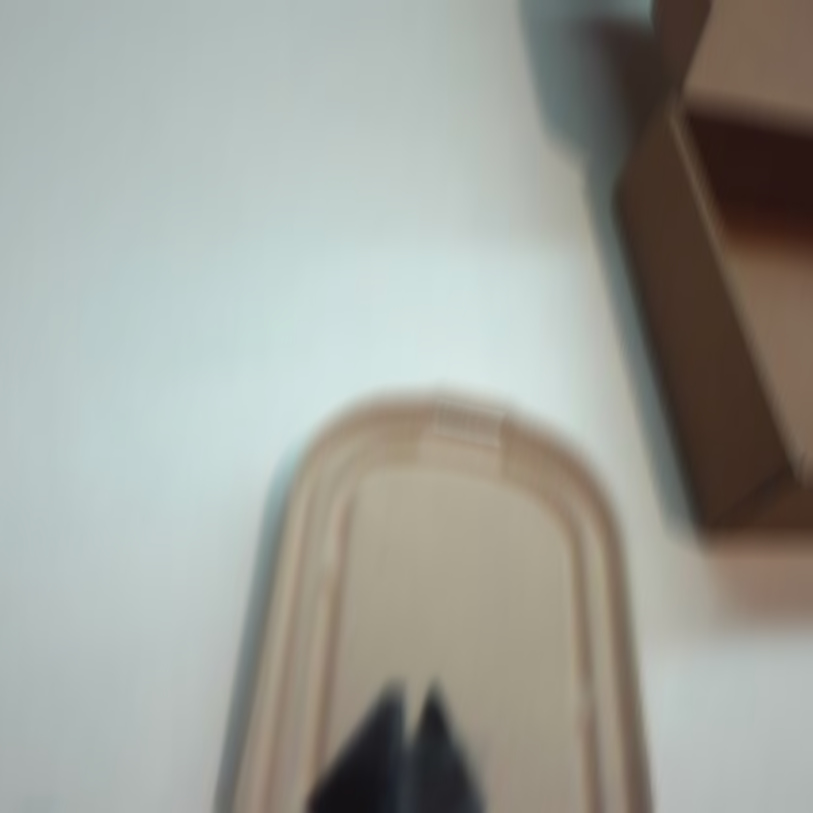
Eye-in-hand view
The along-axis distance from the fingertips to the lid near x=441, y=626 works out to 147 mm.
